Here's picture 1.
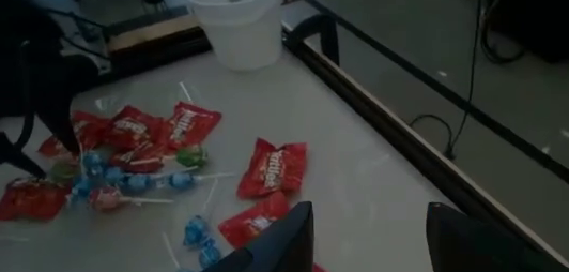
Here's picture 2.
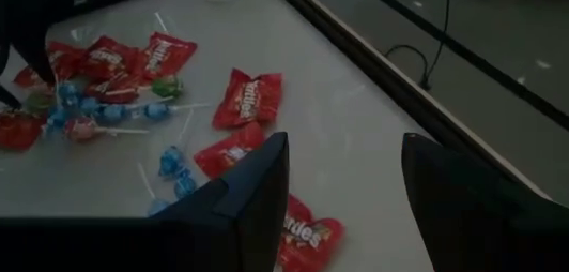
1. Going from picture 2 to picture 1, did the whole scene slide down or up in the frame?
Down
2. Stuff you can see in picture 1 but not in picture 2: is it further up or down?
Up
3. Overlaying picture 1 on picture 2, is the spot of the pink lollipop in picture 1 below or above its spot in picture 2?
Below
